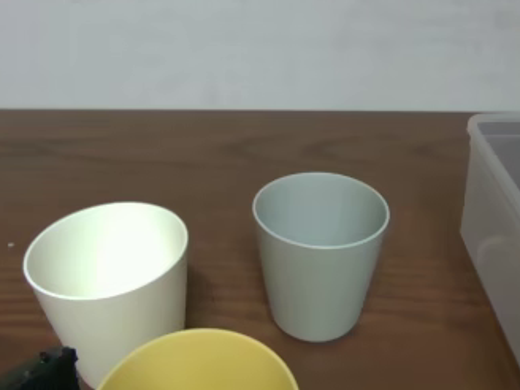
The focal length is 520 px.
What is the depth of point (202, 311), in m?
0.334
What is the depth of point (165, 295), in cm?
25.2
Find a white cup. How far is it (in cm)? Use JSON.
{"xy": [107, 259], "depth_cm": 29.3}
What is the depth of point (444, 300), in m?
0.351
